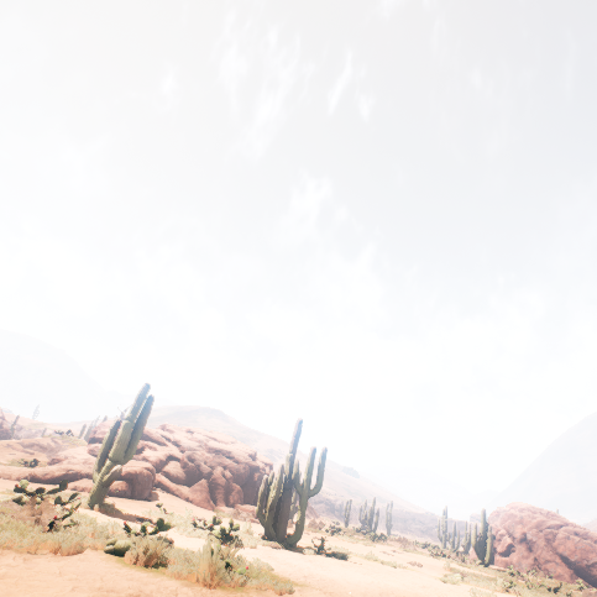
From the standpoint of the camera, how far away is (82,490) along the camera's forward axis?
14.4 m

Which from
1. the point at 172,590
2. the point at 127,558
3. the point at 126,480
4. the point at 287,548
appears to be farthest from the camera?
the point at 126,480

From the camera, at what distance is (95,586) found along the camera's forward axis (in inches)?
153

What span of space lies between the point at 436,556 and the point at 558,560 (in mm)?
10011

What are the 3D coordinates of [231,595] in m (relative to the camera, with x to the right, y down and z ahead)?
(-0.82, 3.69, 4.55)

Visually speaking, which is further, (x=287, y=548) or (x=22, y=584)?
(x=287, y=548)

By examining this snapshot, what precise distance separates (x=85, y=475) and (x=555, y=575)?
28.9m

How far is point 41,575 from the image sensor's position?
12.6 feet

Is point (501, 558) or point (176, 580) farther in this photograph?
point (501, 558)

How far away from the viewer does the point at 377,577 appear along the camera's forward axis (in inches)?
342

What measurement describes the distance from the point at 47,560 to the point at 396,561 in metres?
12.1

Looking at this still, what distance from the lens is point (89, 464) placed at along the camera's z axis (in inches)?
670

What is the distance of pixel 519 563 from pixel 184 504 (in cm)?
2363

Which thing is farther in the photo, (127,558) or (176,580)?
(127,558)

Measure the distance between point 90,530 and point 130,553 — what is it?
2077 millimetres

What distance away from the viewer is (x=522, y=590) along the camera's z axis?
11.6m

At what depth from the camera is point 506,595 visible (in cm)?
1051

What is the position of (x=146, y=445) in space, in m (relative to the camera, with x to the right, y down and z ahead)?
(-8.93, 8.91, 22.86)

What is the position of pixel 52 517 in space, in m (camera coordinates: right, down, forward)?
(-3.94, 3.58, 6.16)

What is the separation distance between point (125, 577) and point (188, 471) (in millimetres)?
19094

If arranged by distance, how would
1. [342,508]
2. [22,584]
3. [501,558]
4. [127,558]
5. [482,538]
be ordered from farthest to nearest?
[342,508]
[501,558]
[482,538]
[127,558]
[22,584]

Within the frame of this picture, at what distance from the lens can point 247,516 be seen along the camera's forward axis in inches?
694

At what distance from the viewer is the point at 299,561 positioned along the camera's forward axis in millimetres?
8805
